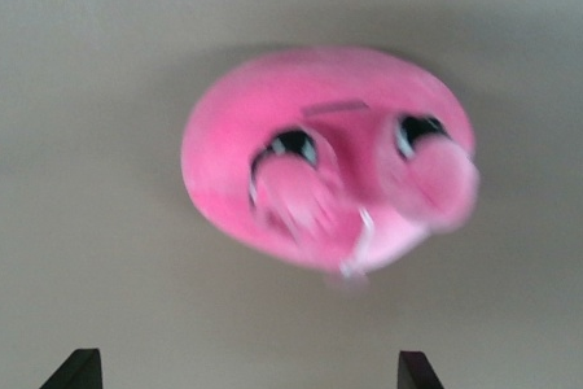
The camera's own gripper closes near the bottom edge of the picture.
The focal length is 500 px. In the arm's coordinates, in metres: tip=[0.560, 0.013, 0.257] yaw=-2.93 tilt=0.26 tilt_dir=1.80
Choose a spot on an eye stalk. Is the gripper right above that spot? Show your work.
Eye stalk: pixel (413, 127)
Where the gripper would land: (266, 157)
Offset right in the picture ≈ 0.075 m
Offset up in the picture ≈ 0.060 m
Picture right, in the arm's axes = (cos(yaw), sin(yaw)) = (cos(-2.93), sin(-2.93)) = (-0.978, -0.210)
Picture up, in the arm's axes = (-sin(yaw), cos(yaw)) = (0.210, -0.978)
Move = offset right × picture right + offset up × picture up = 0.075 × (-0.978, -0.210) + 0.060 × (0.210, -0.978) = (-0.061, -0.074) m
New position = tip + move = (0.560, 0.013) + (-0.061, -0.074) = (0.499, -0.061) m
Length of the move = √((-0.061)² + (-0.074)²) = 0.096 m
Lined up (within 0.02 m)? 0.096 ≥ 0.02, so no
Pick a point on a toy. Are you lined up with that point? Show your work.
Toy: pixel (327, 156)
Where the gripper would land: (266, 157)
Offset right in the picture ≈ 0.034 m
Offset up in the picture ≈ 0.048 m
Picture right, in the arm's axes = (cos(yaw), sin(yaw)) = (cos(-2.93), sin(-2.93)) = (-0.978, -0.210)
Picture up, in the arm's axes = (-sin(yaw), cos(yaw)) = (0.210, -0.978)
Move = offset right × picture right + offset up × picture up = 0.034 × (-0.978, -0.210) + 0.048 × (0.210, -0.978) = (-0.023, -0.054) m
New position = tip + move = (0.560, 0.013) + (-0.023, -0.054) = (0.537, -0.041) m
Length of the move = √((-0.023)² + (-0.054)²) = 0.059 m
Lined up (within 0.02 m)? 0.059 ≥ 0.02, so no
